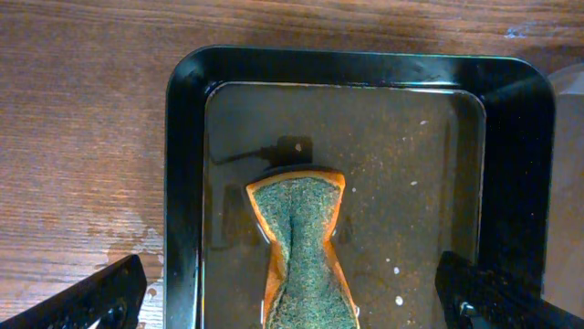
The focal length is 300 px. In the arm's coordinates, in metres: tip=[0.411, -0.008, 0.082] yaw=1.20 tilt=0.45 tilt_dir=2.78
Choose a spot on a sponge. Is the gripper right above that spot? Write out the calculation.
Sponge: at (295, 197)
Where the gripper would land: (291, 230)
Offset right in the picture ≈ 0.001 m
Offset up in the picture ≈ 0.017 m
Picture right, in the arm's axes = (cos(yaw), sin(yaw)) = (cos(1.20), sin(1.20)) = (0.362, 0.932)
Picture up, in the arm's axes = (-sin(yaw), cos(yaw)) = (-0.932, 0.362)
Move = offset right × picture right + offset up × picture up = 0.001 × (0.362, 0.932) + 0.017 × (-0.932, 0.362) = (-0.015, 0.007) m
Target = tip + move = (0.411, -0.008) + (-0.015, 0.007) = (0.396, -0.001) m
Distance to move = √((-0.015)² + 0.007²) = 0.017 m
Lined up (within 0.02 m)? 0.017 < 0.02, so yes
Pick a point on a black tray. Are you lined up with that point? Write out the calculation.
Black tray: at (505, 83)
Where the gripper would land: (291, 230)
Offset right in the picture ≈ 0.115 m
Offset up in the picture ≈ 0.079 m
Picture right, in the arm's axes = (cos(yaw), sin(yaw)) = (cos(1.20), sin(1.20)) = (0.362, 0.932)
Picture up, in the arm's axes = (-sin(yaw), cos(yaw)) = (-0.932, 0.362)
Move = offset right × picture right + offset up × picture up = 0.115 × (0.362, 0.932) + 0.079 × (-0.932, 0.362) = (-0.032, 0.136) m
Target = tip + move = (0.411, -0.008) + (-0.032, 0.136) = (0.379, 0.128) m
Distance to move = √((-0.032)² + 0.136²) = 0.140 m
Lined up (within 0.02 m)? 0.140 ≥ 0.02, so no
